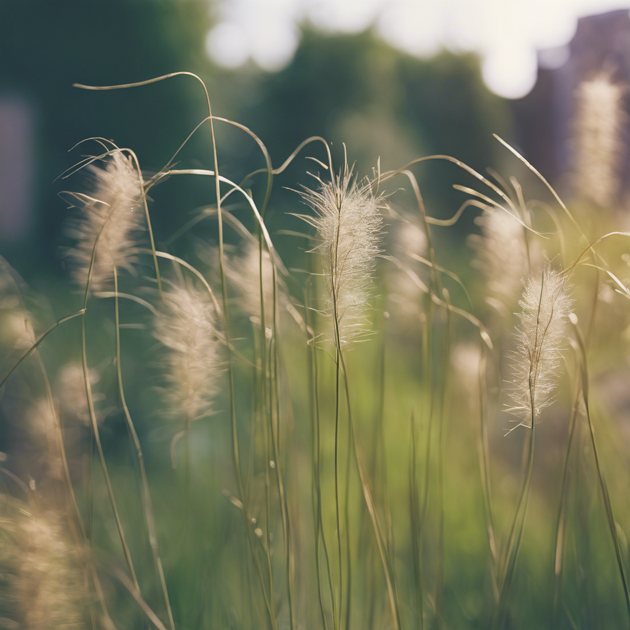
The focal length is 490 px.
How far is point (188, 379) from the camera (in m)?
0.282
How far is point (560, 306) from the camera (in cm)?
21.3
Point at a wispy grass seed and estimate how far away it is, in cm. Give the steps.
Position in the image: (346, 247)
Edges: (346, 167), (351, 340)
Apparent span = √((351 - 346)² + (340 - 167)²) = 173 px
Actual span ≈ 7.5 cm
Distance from the camera = focal length · actual span / apparent span = 490 · 7.5 / 173 = 21.2 cm
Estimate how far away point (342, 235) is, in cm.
20.5
